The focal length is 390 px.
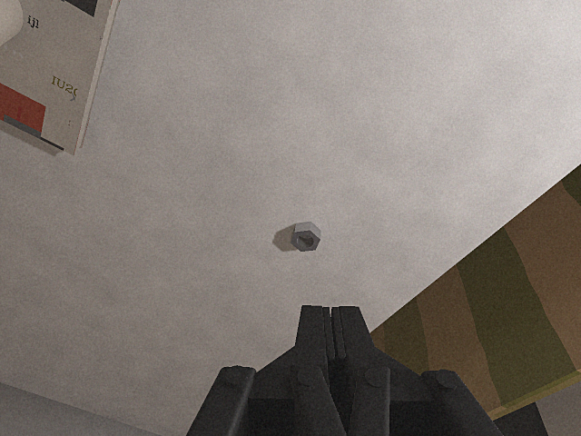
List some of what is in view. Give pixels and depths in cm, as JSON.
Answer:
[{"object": "book", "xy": [55, 68], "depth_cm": 36.7}, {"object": "nut", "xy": [305, 242], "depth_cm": 48.4}]

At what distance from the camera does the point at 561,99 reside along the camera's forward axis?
1.162 feet

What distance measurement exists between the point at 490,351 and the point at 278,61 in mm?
457

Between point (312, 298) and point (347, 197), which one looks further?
point (312, 298)

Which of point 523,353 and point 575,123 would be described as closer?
point 575,123

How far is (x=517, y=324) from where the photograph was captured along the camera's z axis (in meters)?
0.505

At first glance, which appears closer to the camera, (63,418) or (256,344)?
(256,344)

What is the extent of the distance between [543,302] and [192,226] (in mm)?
450

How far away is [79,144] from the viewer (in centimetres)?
43.3

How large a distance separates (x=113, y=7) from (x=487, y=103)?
0.345 m

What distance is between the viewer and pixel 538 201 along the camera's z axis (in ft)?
1.857

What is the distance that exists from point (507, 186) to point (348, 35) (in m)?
0.231

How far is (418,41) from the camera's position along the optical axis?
0.337 metres

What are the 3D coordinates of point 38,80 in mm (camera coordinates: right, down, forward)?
(-242, -132, 377)

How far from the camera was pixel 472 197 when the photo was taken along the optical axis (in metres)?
0.427

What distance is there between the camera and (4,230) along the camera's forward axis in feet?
1.762

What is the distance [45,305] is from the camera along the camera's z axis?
25.10 inches

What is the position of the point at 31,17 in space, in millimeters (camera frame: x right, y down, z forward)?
(-226, -174, 341)
